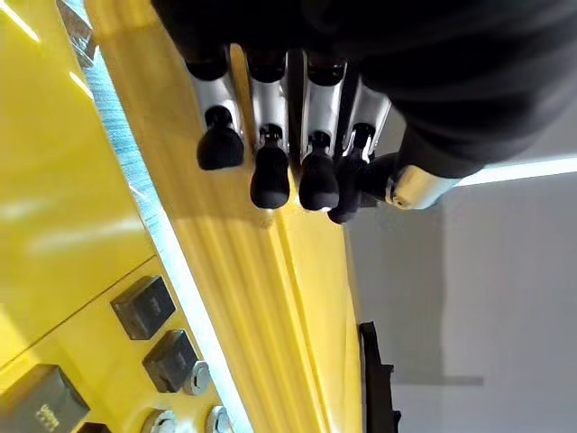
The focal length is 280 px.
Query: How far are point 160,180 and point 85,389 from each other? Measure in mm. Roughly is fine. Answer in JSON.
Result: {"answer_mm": 543}
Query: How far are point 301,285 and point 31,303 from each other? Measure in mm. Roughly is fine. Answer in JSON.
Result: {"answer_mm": 488}
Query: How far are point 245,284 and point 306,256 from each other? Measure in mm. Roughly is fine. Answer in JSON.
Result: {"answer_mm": 39}
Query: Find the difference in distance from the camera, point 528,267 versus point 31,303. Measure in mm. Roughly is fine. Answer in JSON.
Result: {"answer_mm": 245}
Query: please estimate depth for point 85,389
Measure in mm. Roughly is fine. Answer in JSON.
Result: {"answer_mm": 485}
